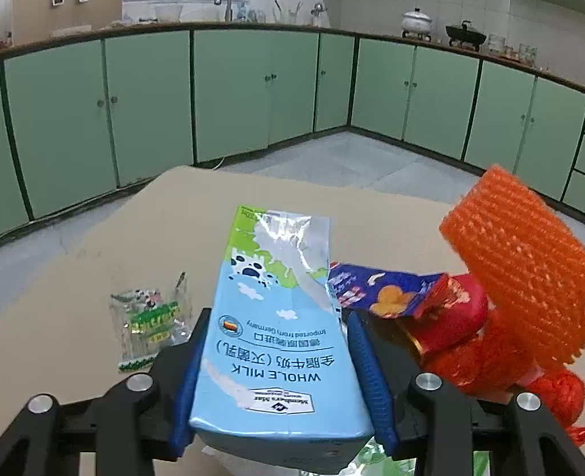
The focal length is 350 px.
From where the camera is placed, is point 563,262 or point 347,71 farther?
point 347,71

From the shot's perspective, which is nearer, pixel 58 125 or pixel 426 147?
pixel 58 125

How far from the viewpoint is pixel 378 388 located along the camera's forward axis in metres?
0.080

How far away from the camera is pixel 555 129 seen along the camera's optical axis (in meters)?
1.475

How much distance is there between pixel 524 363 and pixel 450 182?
184.0 cm

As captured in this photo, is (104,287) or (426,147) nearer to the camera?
(104,287)

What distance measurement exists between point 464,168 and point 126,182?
194.0 centimetres

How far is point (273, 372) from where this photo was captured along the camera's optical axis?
0.299ft

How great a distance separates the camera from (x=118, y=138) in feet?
4.278

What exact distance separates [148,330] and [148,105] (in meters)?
1.367

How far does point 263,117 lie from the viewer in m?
1.824

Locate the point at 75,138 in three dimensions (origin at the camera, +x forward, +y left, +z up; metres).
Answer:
(1.155, 0.866, 0.392)

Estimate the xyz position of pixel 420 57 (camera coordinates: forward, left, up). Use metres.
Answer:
(1.879, -0.819, 1.128)

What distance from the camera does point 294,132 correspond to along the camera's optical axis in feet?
6.801

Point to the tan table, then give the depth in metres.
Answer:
(192, 225), 0.386 metres

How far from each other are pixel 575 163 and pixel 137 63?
2283 mm

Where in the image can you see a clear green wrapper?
(149, 322)

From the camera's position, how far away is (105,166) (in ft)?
4.296

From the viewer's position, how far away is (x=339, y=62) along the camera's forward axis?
211.1 centimetres

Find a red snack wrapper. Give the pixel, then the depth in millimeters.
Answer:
(388, 292), 260 millimeters
